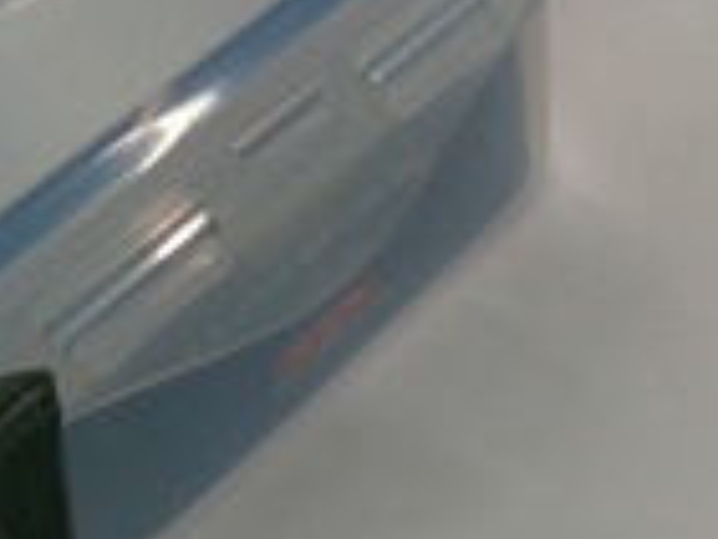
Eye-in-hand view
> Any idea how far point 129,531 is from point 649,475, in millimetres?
Best guess: 75 millimetres.
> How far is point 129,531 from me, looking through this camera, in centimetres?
It's roughly 16.2 centimetres from the lens.
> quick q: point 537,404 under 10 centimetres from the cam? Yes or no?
no
